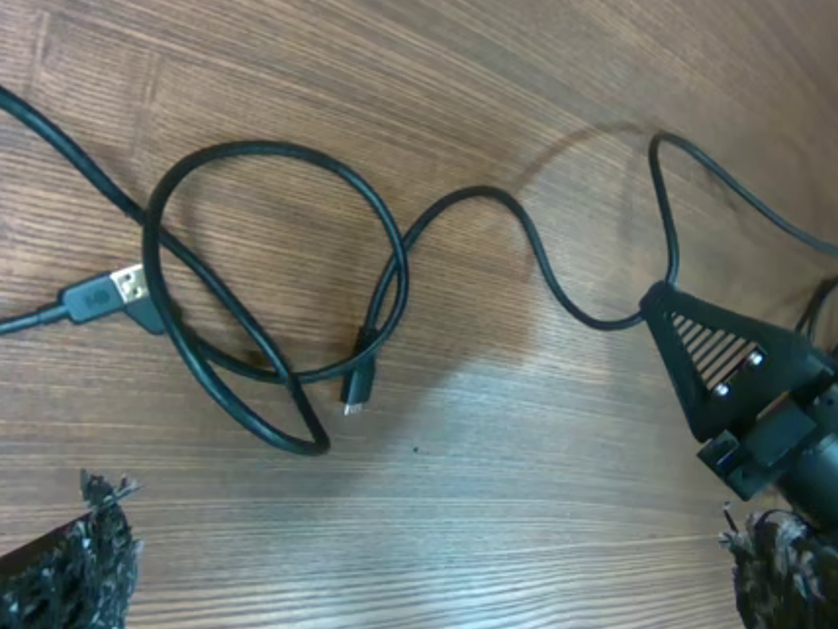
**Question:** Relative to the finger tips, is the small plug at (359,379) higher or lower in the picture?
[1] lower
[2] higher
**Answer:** 2

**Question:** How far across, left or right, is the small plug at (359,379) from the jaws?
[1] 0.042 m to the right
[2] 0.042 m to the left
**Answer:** 2

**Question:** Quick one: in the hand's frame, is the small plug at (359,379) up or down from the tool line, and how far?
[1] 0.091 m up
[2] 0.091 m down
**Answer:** 2

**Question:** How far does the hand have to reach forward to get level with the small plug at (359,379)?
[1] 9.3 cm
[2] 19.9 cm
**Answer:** 2

